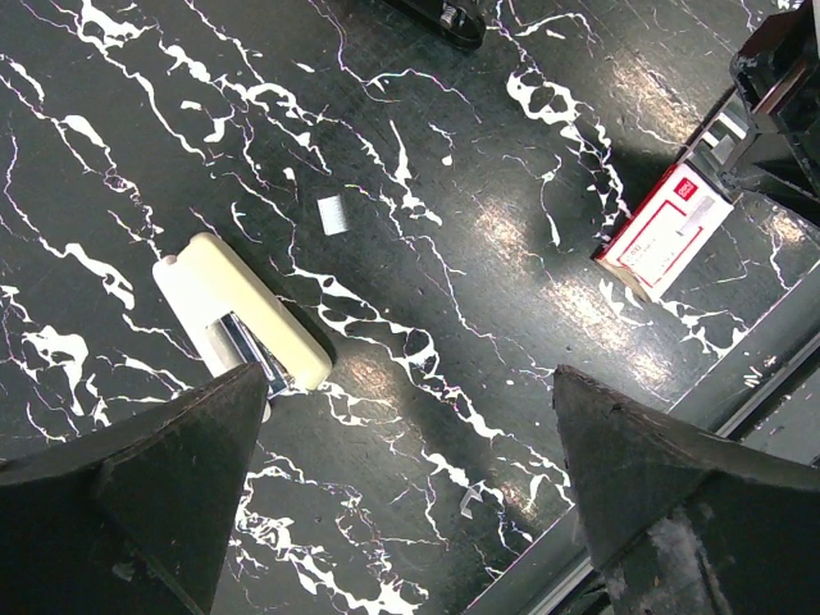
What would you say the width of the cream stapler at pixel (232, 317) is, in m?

roughly 0.051 metres

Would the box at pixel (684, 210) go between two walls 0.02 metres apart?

no

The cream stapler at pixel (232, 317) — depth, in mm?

roughly 272 millimetres

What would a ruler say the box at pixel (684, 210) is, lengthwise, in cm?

roughly 6.9 centimetres

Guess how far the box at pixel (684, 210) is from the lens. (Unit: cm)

roughly 27.2 centimetres

